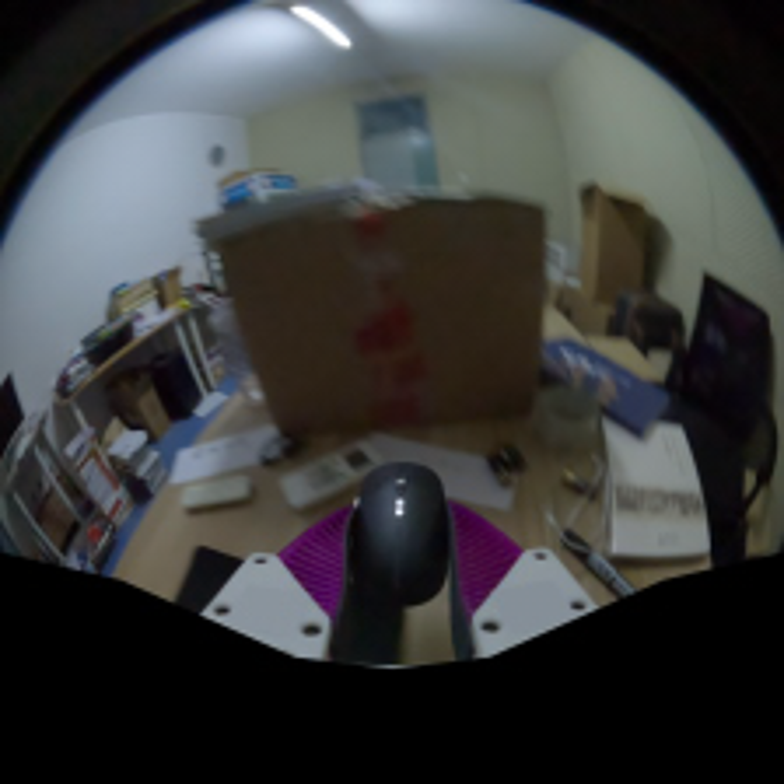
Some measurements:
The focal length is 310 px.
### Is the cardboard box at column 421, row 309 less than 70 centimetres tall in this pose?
Yes

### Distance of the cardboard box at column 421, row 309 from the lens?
~35.0 centimetres

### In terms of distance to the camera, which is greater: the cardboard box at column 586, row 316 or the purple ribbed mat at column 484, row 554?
The cardboard box

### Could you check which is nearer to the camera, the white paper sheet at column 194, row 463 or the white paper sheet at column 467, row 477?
The white paper sheet at column 467, row 477

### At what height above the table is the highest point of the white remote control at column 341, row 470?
~2.0 centimetres

